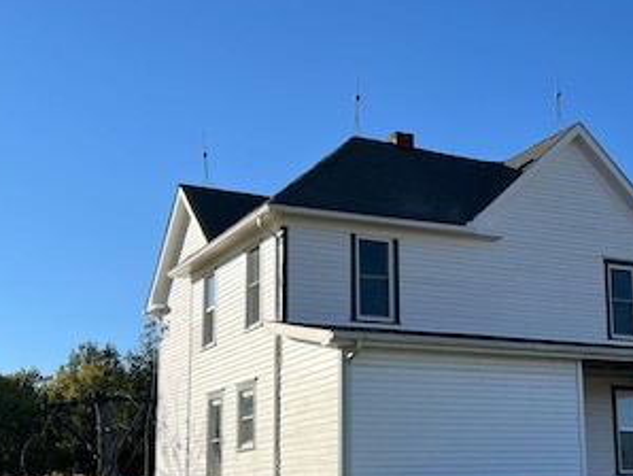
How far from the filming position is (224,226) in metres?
21.1

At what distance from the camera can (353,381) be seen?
14125 mm

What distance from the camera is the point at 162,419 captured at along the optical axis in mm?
23905

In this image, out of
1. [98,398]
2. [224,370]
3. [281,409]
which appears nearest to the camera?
[98,398]

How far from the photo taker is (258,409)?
57.1 feet

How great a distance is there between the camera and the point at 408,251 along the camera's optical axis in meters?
17.8

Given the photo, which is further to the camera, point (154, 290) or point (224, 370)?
point (154, 290)

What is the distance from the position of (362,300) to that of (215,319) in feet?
14.1

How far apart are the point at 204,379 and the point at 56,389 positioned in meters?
31.6

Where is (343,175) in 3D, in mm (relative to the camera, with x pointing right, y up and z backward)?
(545, 1211, -18667)

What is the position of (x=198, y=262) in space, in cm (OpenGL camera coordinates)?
(-253, -56, -2113)

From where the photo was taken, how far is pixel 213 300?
20756 mm

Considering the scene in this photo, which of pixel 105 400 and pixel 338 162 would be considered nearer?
pixel 105 400

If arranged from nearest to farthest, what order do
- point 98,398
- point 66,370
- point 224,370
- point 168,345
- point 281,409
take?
point 98,398 < point 281,409 < point 224,370 < point 168,345 < point 66,370

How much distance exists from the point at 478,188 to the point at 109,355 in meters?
38.2

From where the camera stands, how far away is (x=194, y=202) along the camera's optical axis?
71.6ft

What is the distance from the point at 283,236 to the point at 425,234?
2.83m

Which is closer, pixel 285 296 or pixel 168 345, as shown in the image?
pixel 285 296

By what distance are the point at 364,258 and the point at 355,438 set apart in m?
4.45

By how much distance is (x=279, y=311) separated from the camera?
1664 cm

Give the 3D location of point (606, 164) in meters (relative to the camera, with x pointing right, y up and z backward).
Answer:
(6.16, 1.59, -19.56)

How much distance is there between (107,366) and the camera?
52.5 metres

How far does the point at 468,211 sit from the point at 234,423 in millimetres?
6261
